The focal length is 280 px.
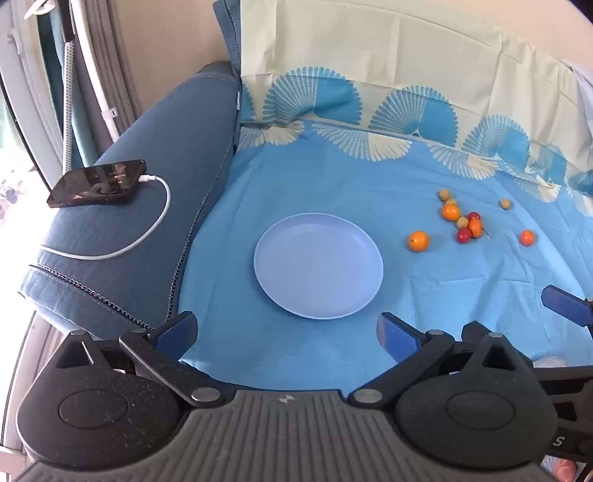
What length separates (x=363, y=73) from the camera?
0.56 metres

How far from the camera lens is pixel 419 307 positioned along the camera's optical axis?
379 mm

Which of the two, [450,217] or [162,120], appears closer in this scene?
[162,120]

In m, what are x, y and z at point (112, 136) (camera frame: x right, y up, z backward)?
(-0.532, 0.339, -0.661)

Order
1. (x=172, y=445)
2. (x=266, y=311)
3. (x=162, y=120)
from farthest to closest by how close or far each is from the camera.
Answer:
(x=162, y=120) > (x=266, y=311) > (x=172, y=445)

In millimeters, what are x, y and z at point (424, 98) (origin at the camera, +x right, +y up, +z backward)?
(354, 393, -581)

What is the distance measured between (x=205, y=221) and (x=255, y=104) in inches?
14.39

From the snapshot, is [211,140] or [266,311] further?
[211,140]

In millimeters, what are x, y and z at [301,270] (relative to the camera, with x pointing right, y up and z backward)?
(19, -33, -411)

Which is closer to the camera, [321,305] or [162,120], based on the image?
[321,305]

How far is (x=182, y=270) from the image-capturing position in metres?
0.37

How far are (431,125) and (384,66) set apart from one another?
0.21 meters

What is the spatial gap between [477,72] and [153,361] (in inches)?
33.93

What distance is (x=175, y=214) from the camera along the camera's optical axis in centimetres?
36.8

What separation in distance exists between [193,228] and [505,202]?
2.259 feet

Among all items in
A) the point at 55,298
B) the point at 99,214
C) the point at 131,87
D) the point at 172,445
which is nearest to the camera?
the point at 172,445

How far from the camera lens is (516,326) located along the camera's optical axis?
34.0 cm

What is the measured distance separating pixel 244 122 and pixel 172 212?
1.307 ft

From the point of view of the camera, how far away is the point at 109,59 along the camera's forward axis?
597 mm

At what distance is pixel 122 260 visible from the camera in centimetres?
26.7

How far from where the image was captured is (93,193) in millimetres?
283

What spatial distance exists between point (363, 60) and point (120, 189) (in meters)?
0.60

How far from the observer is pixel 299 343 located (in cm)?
34.6
